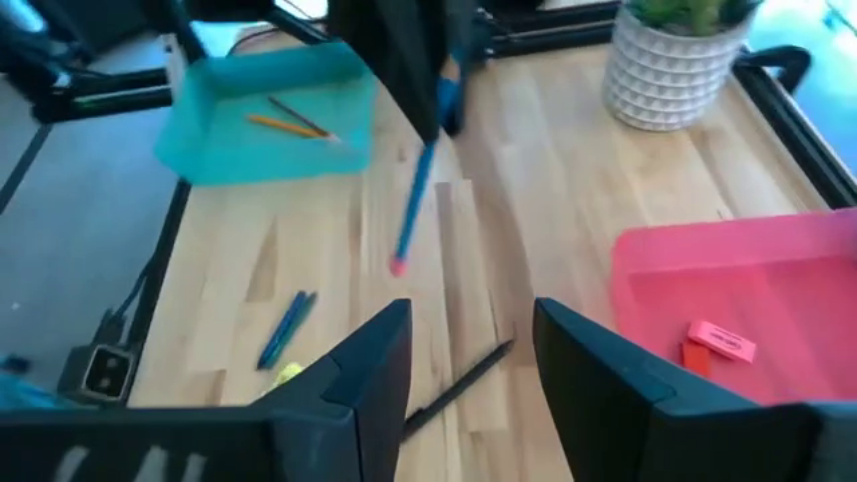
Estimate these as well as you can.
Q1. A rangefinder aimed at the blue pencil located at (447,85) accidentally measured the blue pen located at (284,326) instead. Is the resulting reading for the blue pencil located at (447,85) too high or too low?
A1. Too high.

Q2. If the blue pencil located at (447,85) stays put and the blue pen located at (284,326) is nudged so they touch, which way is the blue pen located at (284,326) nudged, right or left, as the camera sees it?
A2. Right.

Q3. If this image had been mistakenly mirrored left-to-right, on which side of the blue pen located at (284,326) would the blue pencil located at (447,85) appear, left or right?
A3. Left.

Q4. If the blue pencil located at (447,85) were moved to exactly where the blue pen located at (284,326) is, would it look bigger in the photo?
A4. No.

